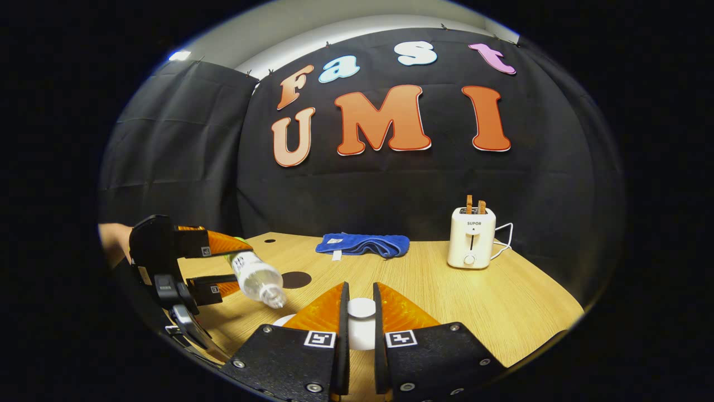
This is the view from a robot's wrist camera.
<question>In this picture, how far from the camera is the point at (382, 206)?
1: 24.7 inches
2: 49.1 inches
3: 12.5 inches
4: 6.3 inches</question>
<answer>1</answer>
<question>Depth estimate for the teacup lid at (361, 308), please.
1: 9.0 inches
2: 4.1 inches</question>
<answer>2</answer>
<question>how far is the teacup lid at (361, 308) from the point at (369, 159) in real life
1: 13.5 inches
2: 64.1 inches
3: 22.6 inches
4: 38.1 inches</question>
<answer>3</answer>
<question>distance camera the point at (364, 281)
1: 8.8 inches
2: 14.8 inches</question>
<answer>2</answer>
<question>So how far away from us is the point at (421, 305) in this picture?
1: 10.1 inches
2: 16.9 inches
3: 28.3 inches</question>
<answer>1</answer>
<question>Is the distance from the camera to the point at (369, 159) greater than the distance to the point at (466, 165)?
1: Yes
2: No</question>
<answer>1</answer>
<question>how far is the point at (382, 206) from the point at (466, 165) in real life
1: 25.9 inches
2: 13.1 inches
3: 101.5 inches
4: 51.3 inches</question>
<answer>2</answer>
